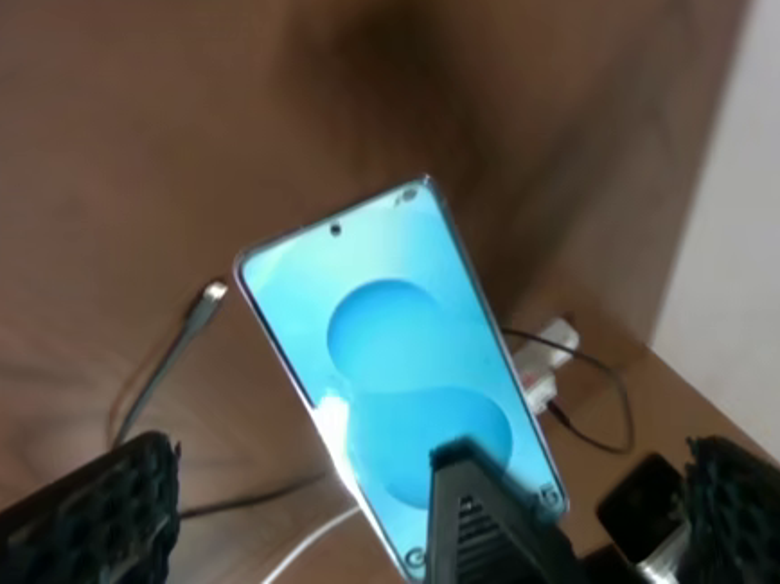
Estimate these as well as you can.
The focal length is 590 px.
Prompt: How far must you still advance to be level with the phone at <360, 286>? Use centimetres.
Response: About 9.1 cm along the axis.

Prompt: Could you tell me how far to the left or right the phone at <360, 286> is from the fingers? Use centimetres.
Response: About 2.1 cm left.

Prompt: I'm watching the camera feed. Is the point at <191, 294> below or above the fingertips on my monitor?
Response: In the photo, the point at <191, 294> is above the fingertips.

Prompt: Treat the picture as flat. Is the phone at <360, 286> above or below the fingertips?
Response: In the picture, the phone at <360, 286> is above the fingertips.

